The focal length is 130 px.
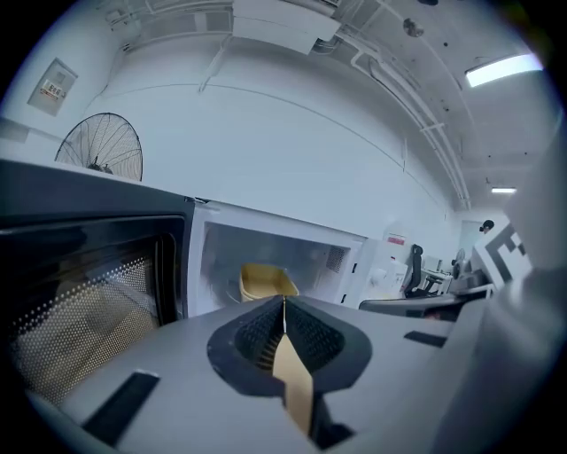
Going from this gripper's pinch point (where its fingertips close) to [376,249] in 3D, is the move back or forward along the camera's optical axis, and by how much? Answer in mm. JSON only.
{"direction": "forward", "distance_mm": 149}

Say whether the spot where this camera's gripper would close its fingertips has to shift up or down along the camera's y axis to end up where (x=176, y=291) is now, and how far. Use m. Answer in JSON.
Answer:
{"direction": "down", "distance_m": 0.034}

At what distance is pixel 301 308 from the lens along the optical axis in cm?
8.4

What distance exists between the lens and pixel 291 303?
0.306ft

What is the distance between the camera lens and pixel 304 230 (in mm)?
239

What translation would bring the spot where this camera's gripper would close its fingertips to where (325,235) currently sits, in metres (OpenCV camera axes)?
(0.075, -0.039, 0.147)

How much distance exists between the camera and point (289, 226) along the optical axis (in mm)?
229

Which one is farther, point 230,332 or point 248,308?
point 248,308

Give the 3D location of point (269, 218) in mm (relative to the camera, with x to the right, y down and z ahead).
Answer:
(-22, -15, 215)

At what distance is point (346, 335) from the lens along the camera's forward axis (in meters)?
0.050

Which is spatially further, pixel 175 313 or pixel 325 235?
pixel 325 235

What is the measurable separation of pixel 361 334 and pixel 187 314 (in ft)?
0.825

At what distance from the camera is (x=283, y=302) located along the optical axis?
0.100 meters

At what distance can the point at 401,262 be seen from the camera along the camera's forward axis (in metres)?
1.238

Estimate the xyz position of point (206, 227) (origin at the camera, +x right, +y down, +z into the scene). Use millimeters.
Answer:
(-117, -1, 188)

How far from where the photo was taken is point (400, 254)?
127.7cm

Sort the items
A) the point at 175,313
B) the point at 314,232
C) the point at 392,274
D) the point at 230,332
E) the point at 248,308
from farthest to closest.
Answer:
the point at 392,274 → the point at 314,232 → the point at 175,313 → the point at 248,308 → the point at 230,332

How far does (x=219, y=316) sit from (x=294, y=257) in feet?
1.475

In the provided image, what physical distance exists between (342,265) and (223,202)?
0.282 meters

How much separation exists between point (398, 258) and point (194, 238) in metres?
1.860

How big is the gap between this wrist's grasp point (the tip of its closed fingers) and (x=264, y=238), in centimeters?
39.5

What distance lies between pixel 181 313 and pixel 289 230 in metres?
0.222

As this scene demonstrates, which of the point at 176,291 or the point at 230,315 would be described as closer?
the point at 230,315

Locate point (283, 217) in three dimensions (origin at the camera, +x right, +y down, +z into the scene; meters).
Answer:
(0.001, -0.017, 0.223)

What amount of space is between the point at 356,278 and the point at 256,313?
0.286 metres

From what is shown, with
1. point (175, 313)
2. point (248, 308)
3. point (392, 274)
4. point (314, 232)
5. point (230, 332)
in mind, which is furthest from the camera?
point (392, 274)

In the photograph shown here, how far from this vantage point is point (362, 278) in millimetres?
270
